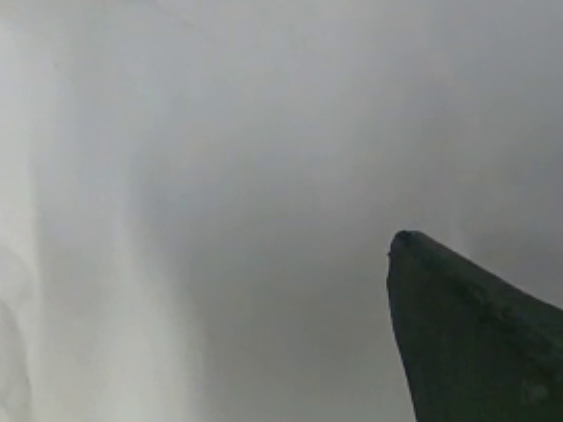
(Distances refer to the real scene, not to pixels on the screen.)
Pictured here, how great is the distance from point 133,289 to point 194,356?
21 millimetres

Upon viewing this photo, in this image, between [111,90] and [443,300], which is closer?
[443,300]

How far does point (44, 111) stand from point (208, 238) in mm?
52

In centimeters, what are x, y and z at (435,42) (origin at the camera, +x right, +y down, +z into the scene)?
(3.5, -3.9, 18.9)

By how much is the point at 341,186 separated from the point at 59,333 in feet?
0.263

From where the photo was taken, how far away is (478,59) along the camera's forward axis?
189 millimetres

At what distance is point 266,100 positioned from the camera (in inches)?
7.43

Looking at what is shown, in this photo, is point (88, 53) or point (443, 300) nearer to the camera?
point (443, 300)

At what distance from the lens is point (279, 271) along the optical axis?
0.618 ft

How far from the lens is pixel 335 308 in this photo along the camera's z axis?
0.187 m

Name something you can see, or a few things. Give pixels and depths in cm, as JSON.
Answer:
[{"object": "paper bag", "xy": [354, 28], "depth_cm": 18.9}]

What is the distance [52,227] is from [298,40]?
2.98 inches

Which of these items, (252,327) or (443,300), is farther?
(252,327)

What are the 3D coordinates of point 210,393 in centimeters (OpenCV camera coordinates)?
(-1.7, 4.3, 19.3)

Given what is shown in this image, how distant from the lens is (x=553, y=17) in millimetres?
189

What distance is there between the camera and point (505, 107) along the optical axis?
189 millimetres

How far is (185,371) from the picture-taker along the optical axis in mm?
194

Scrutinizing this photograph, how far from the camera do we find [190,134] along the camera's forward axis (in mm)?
189
